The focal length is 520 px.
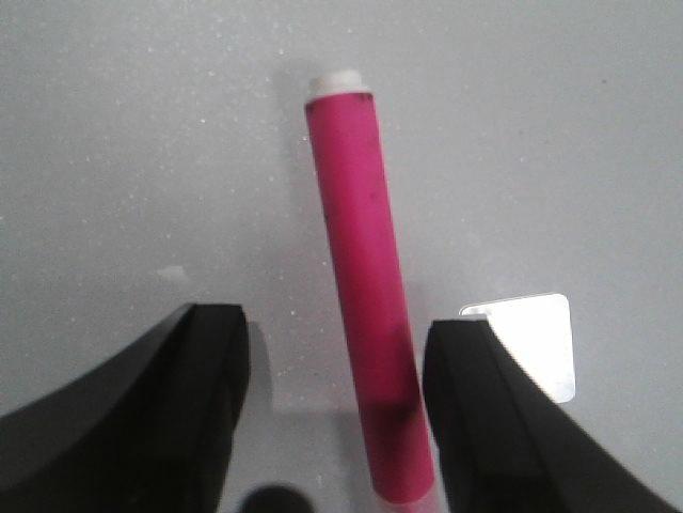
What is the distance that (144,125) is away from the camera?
0.12m

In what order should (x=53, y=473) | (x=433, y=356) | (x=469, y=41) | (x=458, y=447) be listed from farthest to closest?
(x=469, y=41), (x=433, y=356), (x=458, y=447), (x=53, y=473)

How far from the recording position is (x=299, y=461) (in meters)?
0.13

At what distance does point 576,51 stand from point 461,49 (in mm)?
29

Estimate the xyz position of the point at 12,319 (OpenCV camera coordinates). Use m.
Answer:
(-0.076, 0.020, 0.121)

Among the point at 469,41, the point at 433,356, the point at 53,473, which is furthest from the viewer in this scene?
the point at 469,41

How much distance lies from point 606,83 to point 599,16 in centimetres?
1.6

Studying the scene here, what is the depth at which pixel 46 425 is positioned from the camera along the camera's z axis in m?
0.07

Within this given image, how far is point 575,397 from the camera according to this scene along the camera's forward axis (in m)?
0.14

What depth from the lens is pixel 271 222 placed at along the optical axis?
0.13 meters

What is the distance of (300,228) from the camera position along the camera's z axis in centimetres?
12.6

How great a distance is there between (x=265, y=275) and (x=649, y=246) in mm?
98

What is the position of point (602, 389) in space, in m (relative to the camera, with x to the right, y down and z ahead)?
(0.068, 0.041, 0.138)

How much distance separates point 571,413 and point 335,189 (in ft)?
0.28

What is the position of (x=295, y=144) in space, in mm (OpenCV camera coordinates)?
(-11, -21, 125)

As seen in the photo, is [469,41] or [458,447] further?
[469,41]

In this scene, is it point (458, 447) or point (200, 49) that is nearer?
point (458, 447)

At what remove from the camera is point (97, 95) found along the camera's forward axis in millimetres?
119

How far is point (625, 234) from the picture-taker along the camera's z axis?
0.443ft

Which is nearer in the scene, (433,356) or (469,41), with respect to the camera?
(433,356)

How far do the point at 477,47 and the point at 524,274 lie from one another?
0.06 meters

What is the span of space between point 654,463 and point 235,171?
0.439 feet

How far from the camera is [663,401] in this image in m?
0.14
